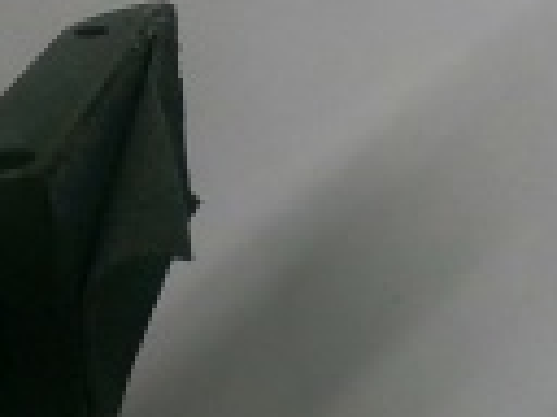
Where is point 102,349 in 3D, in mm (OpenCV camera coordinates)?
(-15, 12, 88)

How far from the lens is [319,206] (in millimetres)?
139

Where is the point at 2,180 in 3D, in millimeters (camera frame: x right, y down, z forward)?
(-21, -2, 77)

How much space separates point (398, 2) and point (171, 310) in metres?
0.058

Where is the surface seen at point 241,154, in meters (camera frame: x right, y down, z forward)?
(-0.005, -0.008, 0.140)

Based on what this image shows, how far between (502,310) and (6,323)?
0.258 ft

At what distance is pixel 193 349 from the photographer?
0.440 ft

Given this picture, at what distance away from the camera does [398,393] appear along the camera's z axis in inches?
5.31

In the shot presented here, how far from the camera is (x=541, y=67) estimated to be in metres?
0.146

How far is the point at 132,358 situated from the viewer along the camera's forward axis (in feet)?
0.313

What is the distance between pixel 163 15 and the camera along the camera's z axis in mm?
107

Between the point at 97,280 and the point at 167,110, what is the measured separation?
0.026 m

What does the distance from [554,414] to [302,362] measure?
1.48 inches

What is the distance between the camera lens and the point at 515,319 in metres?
0.138

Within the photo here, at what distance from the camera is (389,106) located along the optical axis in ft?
0.467

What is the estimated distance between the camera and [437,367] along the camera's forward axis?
0.136 m

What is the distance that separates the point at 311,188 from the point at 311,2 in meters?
0.029

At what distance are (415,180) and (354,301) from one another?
0.80 inches
